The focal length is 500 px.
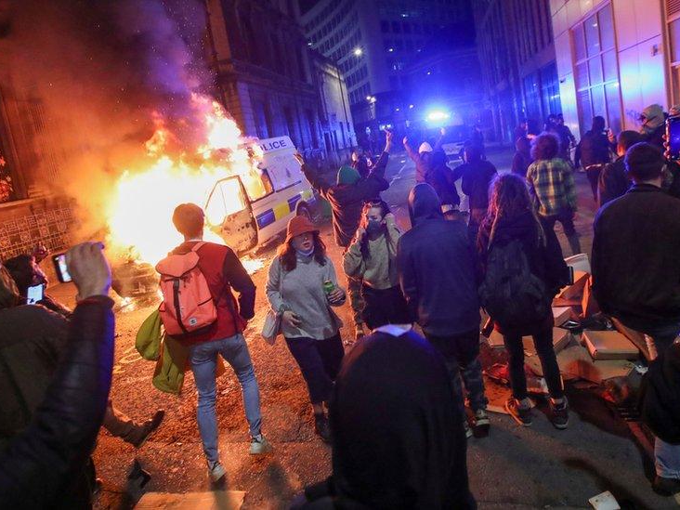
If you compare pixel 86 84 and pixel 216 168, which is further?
pixel 86 84

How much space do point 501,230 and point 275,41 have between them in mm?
33509

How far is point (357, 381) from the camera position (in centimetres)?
153

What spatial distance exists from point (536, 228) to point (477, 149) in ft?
12.6

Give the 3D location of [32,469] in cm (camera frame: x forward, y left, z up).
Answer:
(121, 76, -53)

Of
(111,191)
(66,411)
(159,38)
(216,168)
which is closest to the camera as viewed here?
(66,411)

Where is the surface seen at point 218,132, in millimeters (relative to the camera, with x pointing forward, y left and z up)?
(22696, 5579, 5631)

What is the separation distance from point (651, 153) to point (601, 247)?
63cm

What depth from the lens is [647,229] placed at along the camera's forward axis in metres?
3.04

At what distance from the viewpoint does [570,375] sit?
436cm

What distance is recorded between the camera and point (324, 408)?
4260 millimetres

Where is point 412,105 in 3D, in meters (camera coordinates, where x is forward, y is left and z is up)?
(67.81, -9.81, 20.25)

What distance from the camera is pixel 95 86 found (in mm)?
17414

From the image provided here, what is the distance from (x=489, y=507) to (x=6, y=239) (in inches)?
474

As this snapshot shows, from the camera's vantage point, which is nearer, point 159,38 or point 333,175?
point 159,38

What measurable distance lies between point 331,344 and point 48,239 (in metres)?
11.3

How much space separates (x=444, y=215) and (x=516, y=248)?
78 cm

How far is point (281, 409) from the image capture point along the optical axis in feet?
15.2

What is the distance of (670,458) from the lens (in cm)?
292

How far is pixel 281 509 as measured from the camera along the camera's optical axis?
3.37 metres

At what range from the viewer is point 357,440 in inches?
60.1

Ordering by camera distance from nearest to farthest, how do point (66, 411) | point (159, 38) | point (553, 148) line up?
1. point (66, 411)
2. point (553, 148)
3. point (159, 38)

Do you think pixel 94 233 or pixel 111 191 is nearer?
pixel 94 233
